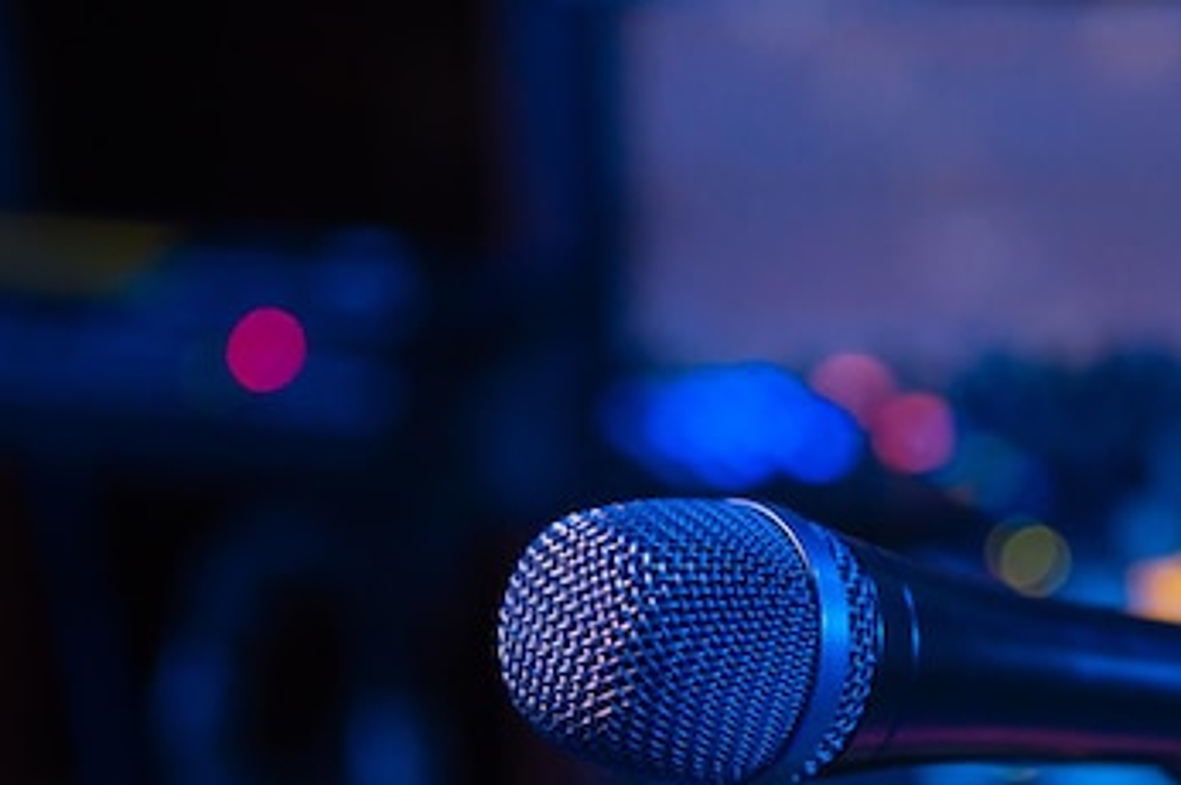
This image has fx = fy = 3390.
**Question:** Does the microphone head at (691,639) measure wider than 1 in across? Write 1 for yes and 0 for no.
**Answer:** 1

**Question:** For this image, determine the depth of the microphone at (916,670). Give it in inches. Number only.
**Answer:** 22.8

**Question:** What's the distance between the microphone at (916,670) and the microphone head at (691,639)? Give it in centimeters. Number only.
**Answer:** 4.3

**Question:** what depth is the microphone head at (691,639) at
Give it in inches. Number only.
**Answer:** 22.0

